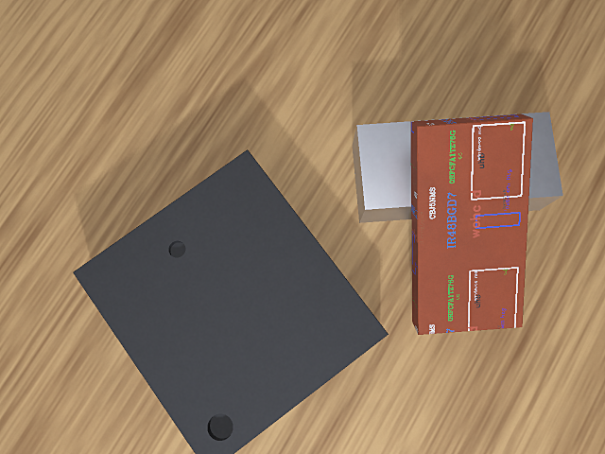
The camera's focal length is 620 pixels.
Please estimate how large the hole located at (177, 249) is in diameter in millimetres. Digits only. 11
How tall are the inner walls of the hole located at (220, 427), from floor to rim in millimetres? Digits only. 11
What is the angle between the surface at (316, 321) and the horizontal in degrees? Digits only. 0
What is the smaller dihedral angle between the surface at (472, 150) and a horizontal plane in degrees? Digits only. 30
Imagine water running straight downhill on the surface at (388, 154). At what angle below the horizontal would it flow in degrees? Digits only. 0
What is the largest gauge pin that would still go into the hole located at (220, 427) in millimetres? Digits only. 16
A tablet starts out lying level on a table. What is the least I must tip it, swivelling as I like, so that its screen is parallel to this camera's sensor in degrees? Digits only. 12
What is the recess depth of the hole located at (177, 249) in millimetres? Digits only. 6
